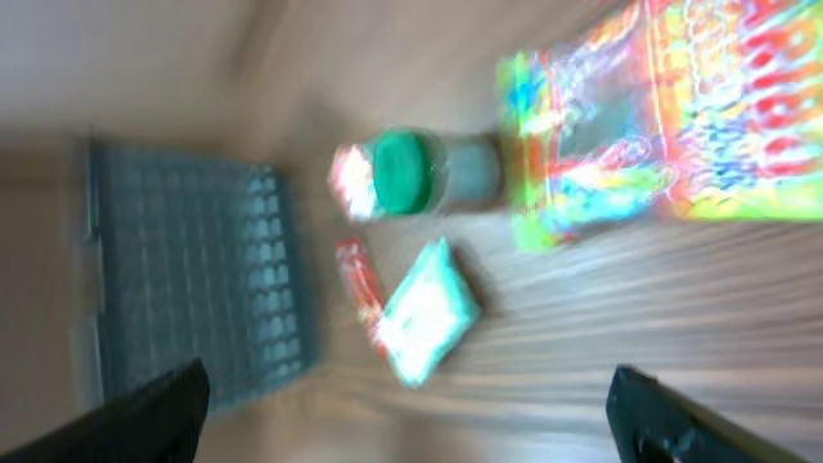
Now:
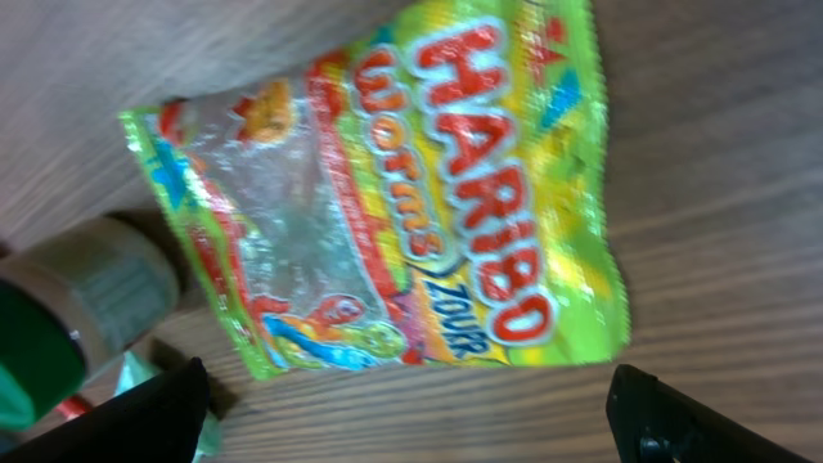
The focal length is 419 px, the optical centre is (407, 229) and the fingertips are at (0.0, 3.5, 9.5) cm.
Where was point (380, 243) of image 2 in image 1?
[675, 92]
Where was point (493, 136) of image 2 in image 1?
out of view
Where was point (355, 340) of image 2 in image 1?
[633, 181]
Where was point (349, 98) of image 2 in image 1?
out of view
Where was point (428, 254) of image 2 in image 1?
[714, 91]
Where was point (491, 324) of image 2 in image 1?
[764, 151]
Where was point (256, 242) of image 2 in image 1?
[576, 122]
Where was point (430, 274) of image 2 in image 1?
[712, 109]
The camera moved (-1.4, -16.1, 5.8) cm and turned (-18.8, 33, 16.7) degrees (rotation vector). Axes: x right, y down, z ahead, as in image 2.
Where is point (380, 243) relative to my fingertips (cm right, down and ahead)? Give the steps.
In image 1: (675, 92)
Lens distortion: small
With the camera's turn undone = (675, 92) rotated by (18.8, -33, -16.7) degrees = (356, -92)
Disparity in y = -92 − 243 = -335 px
Pixels from centre = -92 − 229 = -321 px
Depth = (focal length × move down − pixels from centre × move ahead) ÷ disparity = (419 × (-16.1) − (-321) × 5.8) ÷ (-335) = (-6745.9 − (-1861.8)) ÷ (-335) = -4884.1 ÷ (-335) = 14.6 cm
Right of the camera = (x − centre x) × depth ÷ focal length = (380 − 407) × 14.6 ÷ 419 = -0.9 cm
Down from the camera = (y − centre y) × depth ÷ focal length = (243 − 229) × 14.6 ÷ 419 = 0.5 cm
Offset = (right, down, depth) − fingertips = (-0.9, 0.5, 14.6) − (0.0, 3.5, 9.5) = (-0.9, -3.0, 5.1) cm
Between the fingers? no
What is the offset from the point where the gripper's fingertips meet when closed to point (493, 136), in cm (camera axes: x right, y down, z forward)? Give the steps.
In image 1: out of view, so can't triangulate
Estimated depth ≈ 12.4 cm
Right of the camera = (x − centre x) × depth ÷ focal length = (493 − 407) × 12.4 ÷ 419 = 2.5 cm
Down from the camera = (y − centre y) × depth ÷ focal length = (136 − 229) × 12.4 ÷ 419 = -2.8 cm
Offset = (right, down, depth) − fingertips = (2.5, -2.8, 12.4) − (0.0, 3.5, 9.5) = (2.5, -6.3, 2.9) cm
Between the fingers? no
